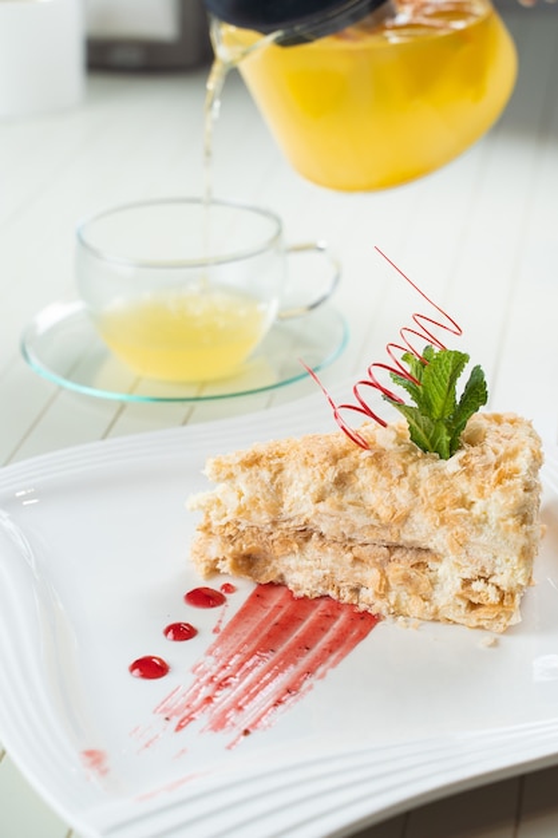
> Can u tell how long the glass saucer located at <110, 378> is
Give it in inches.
5.6 inches
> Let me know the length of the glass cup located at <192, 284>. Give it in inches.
4.4 inches
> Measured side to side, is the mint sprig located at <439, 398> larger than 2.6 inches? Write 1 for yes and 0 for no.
0
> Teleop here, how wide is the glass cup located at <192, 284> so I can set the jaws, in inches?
3.1 inches
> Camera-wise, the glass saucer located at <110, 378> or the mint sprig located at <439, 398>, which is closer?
the mint sprig
